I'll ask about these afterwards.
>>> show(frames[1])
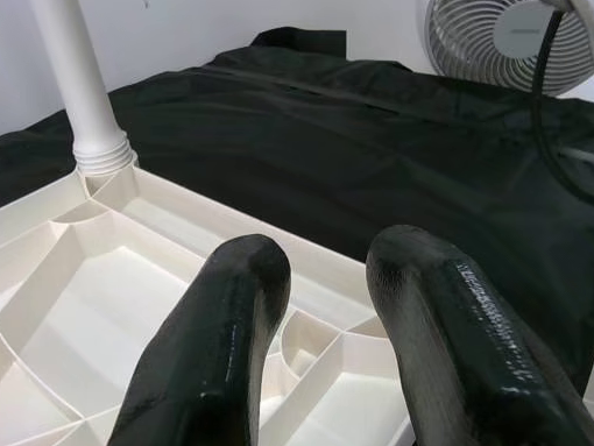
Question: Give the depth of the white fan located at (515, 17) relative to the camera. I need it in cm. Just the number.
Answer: 56.9

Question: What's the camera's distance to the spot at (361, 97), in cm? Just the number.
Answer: 56.5

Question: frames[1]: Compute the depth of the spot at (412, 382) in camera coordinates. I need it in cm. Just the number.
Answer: 7.9

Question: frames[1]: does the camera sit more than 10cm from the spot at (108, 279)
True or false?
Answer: true

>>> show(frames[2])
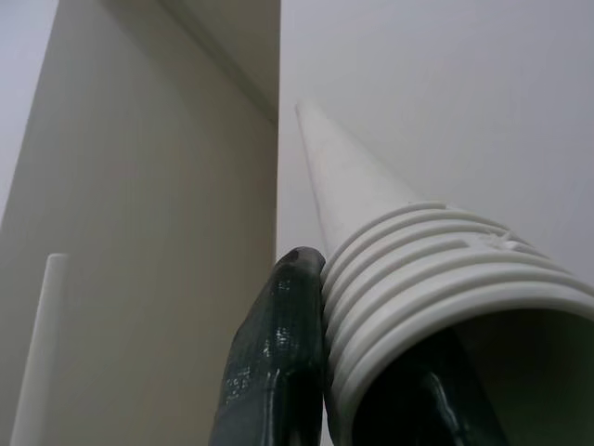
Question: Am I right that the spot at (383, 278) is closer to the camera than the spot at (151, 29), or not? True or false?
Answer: true

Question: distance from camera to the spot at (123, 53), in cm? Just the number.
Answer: 81.1

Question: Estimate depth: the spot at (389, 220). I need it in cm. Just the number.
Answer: 6.9

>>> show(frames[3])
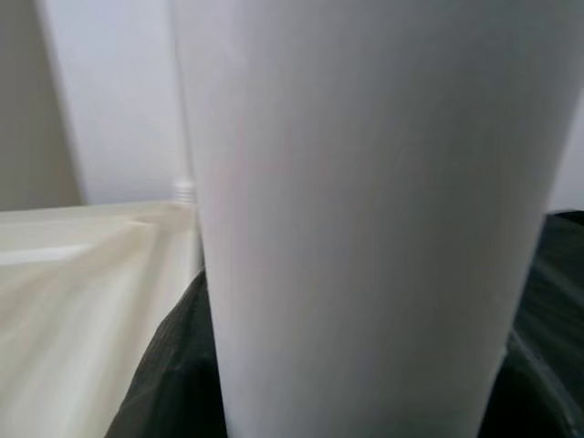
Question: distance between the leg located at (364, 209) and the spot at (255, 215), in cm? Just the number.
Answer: 1.5

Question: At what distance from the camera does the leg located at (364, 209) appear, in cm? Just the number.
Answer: 4.6

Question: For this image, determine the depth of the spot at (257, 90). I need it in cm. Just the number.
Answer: 4.4

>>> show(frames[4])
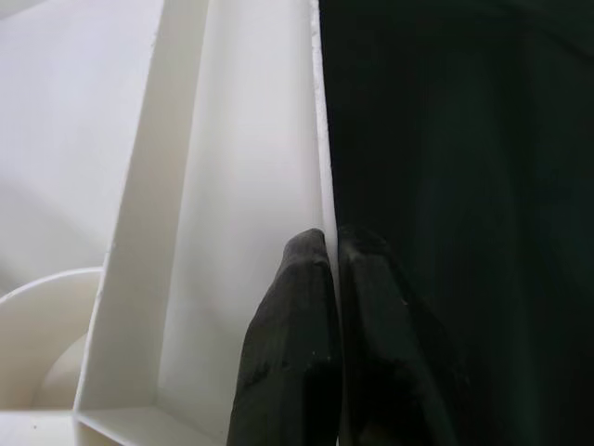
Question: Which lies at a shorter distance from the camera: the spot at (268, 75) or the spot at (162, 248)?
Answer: spot at (162, 248)

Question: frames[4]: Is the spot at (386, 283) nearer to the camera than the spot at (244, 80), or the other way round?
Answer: spot at (386, 283)

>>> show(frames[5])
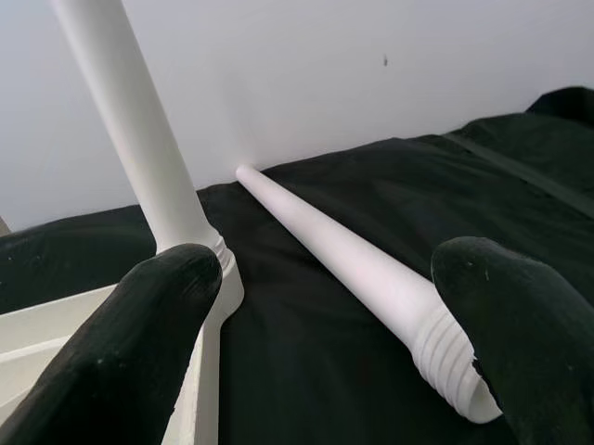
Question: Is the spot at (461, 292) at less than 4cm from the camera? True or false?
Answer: false

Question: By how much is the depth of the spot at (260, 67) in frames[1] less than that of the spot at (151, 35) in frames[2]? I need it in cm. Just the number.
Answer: 16.0

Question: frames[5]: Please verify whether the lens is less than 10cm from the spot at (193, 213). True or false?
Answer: false

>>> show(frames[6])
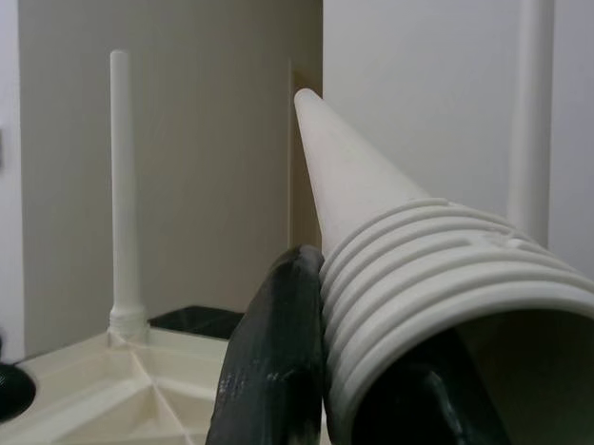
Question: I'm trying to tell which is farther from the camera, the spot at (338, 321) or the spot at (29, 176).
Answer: spot at (29, 176)

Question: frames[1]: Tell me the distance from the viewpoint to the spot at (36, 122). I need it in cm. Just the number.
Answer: 56.3

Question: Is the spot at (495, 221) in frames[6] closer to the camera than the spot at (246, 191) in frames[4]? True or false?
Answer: true

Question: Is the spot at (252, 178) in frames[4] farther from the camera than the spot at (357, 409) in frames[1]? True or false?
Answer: false

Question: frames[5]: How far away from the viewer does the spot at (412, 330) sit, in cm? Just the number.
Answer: 18.2

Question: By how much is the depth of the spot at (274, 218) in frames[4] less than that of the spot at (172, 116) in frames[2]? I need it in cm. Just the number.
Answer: 71.4

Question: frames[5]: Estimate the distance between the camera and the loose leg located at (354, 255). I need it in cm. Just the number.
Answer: 25.0

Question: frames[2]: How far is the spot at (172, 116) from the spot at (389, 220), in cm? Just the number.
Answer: 86.5

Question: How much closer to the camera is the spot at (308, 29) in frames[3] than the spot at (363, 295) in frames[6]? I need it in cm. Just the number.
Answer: 2.3

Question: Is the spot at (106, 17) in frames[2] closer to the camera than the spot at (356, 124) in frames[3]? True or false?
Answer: false

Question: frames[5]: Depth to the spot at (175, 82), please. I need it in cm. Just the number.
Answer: 41.8

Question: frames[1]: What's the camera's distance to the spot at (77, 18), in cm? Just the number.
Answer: 34.5

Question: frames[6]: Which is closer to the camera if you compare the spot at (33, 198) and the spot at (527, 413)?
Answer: spot at (527, 413)

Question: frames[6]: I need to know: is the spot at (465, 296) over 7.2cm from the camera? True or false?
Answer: false

